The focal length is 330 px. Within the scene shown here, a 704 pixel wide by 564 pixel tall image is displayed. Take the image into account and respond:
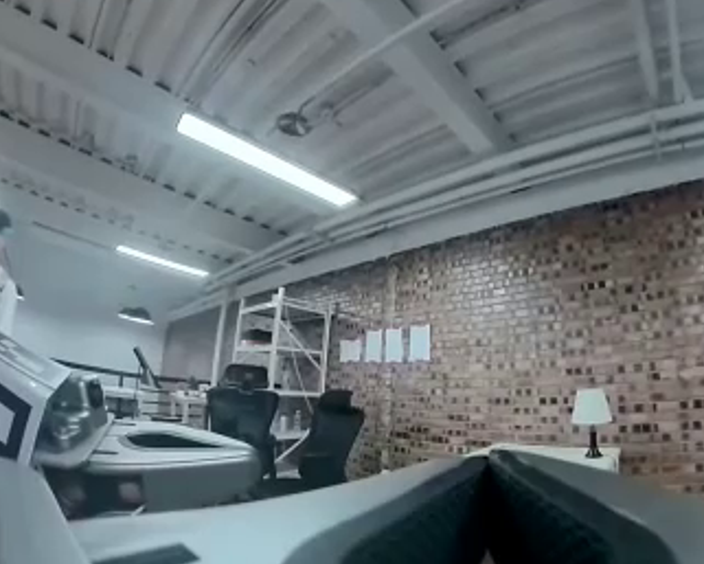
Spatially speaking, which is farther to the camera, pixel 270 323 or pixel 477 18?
pixel 270 323

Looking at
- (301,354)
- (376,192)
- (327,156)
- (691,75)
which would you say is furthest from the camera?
(301,354)

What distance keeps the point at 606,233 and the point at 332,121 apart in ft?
6.744

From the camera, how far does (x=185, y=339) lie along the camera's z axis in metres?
7.264

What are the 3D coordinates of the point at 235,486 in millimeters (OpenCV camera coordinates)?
(-79, 122, 199)

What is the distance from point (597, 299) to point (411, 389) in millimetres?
1570

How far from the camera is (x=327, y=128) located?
2.439 meters

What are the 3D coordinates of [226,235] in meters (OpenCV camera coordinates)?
(-1.498, -0.532, 4.154)

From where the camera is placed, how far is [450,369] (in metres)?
2.313

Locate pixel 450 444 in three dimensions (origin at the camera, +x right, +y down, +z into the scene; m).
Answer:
(0.632, 1.168, 2.167)

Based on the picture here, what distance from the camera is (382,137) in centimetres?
241.1

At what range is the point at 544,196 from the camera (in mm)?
2015

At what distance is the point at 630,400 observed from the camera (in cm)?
130.8

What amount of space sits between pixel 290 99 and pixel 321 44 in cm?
53.2

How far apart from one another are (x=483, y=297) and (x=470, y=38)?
1.671 m

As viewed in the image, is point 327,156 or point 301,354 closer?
point 327,156

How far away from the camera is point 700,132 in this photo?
1077mm

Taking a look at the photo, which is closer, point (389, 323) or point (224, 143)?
point (224, 143)

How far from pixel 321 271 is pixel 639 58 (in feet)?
11.643

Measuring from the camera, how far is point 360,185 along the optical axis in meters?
3.124

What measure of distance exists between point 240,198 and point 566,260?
3.307 metres

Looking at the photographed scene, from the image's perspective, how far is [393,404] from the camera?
2659 millimetres

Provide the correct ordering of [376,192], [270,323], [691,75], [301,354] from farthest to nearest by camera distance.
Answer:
[270,323] > [301,354] > [376,192] > [691,75]
